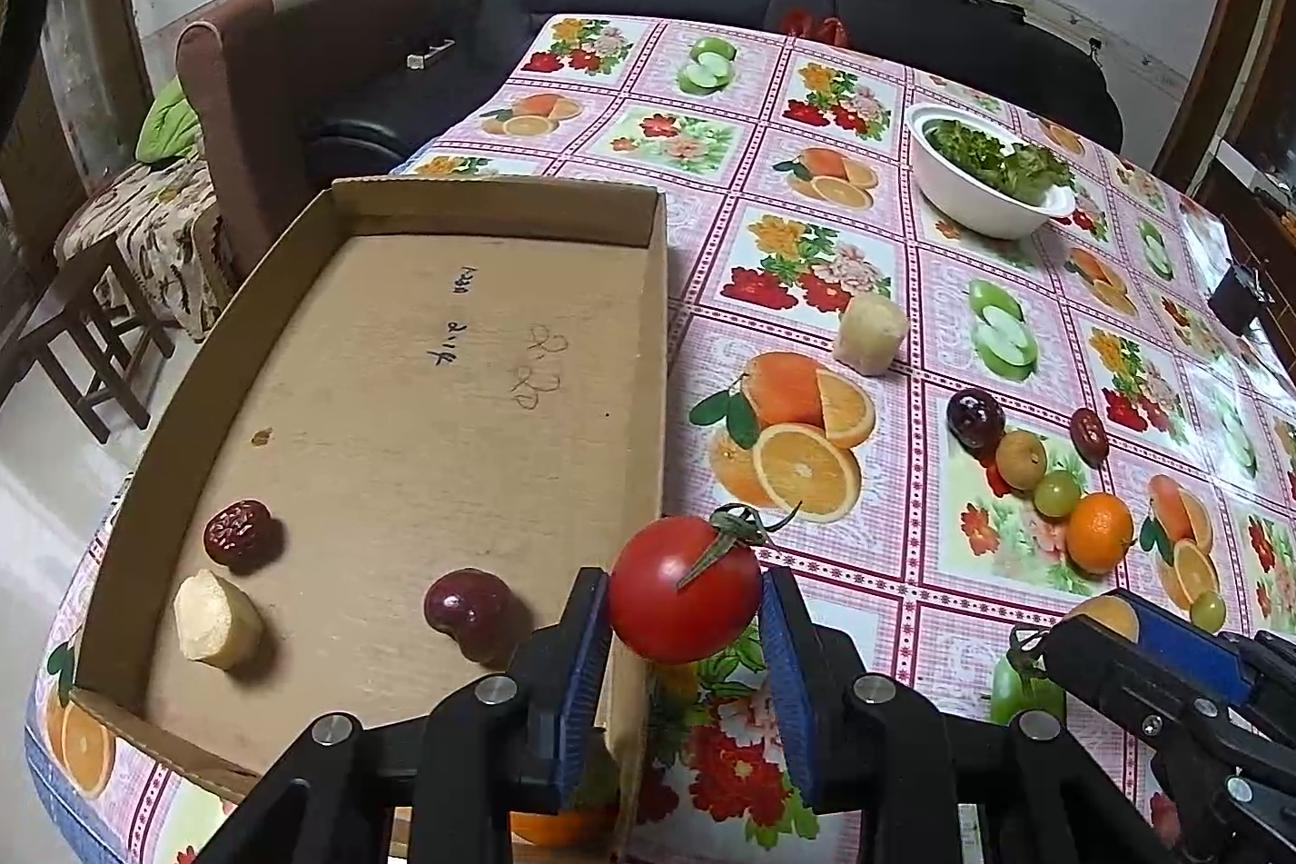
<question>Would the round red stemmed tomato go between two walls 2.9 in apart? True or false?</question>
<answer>True.</answer>
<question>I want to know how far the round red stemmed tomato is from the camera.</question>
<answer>About 4 in.</answer>
